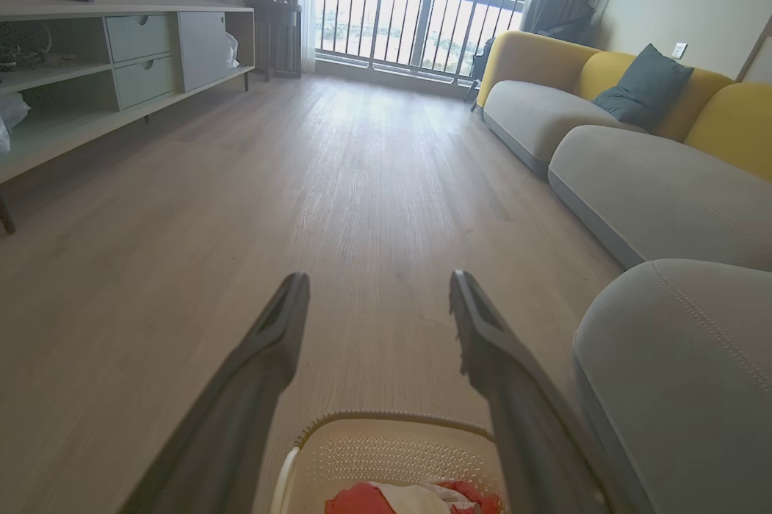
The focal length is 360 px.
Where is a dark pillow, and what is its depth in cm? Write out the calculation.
Location: (647, 84)
Endpoints: (619, 121), (667, 57)
Apparent span = sqrt((667 - 619)**2 + (121 - 57)**2) = 80 px
Real span ~ 35.3 cm
Distance from the camera = focal length * real span / apparent span = 360 * 35.3 / 80 = 158.8 cm
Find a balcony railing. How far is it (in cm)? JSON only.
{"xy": [421, 29], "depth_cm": 328.2}
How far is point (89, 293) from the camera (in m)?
0.769
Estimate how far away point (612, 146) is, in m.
1.328
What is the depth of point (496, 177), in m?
1.790
